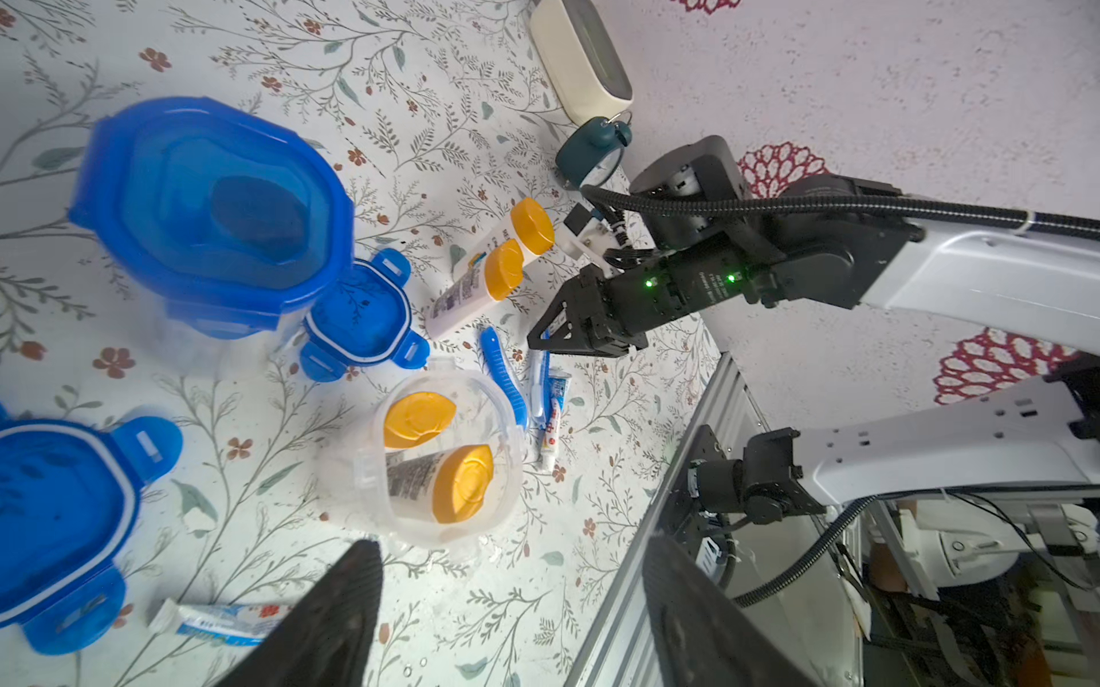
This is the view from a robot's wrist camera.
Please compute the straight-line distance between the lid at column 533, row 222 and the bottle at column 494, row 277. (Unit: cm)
Somewhere around 6.2 cm.
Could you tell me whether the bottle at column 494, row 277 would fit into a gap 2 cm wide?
No
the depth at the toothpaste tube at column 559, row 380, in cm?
41.4 cm from the camera.
